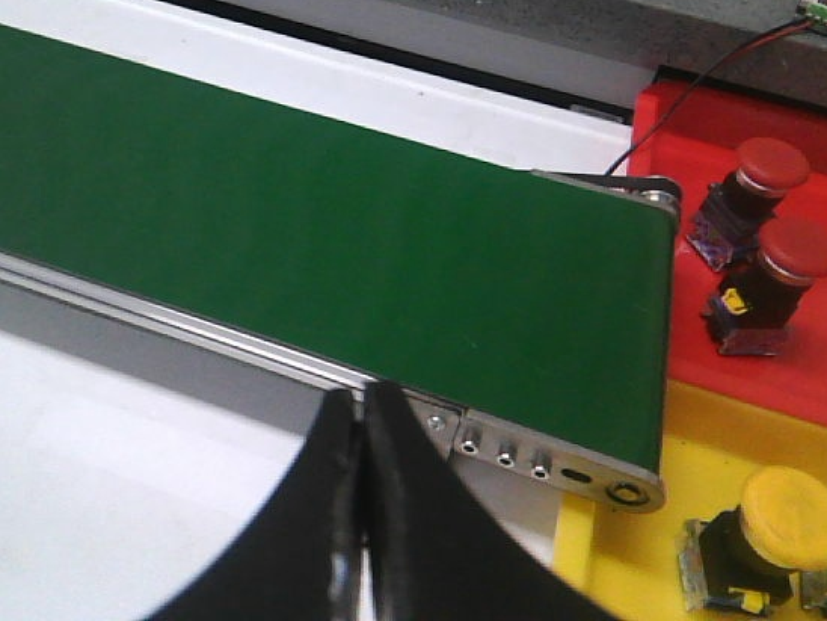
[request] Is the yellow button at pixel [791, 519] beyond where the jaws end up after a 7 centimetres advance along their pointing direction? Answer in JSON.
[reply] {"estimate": true}
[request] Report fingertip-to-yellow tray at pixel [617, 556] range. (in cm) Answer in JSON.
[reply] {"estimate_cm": 26.4}
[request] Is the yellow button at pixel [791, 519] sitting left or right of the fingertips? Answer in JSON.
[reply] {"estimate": "right"}
